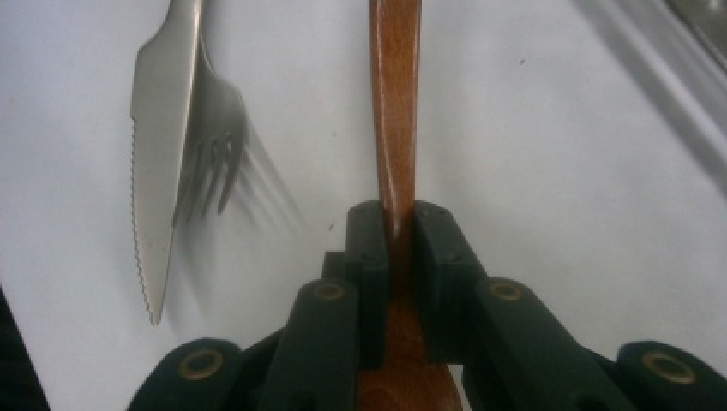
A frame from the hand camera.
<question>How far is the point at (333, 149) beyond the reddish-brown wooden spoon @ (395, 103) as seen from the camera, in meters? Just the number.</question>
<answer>0.041</answer>
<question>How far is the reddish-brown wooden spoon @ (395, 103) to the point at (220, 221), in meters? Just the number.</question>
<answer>0.081</answer>
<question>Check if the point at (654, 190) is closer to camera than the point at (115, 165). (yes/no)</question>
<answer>yes</answer>
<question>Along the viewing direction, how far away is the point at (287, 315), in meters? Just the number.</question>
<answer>0.131</answer>
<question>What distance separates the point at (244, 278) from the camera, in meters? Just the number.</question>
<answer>0.134</answer>
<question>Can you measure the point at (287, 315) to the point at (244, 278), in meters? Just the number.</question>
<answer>0.021</answer>
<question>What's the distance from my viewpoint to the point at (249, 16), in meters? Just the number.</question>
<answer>0.142</answer>
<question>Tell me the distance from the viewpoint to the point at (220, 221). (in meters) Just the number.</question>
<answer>0.136</answer>
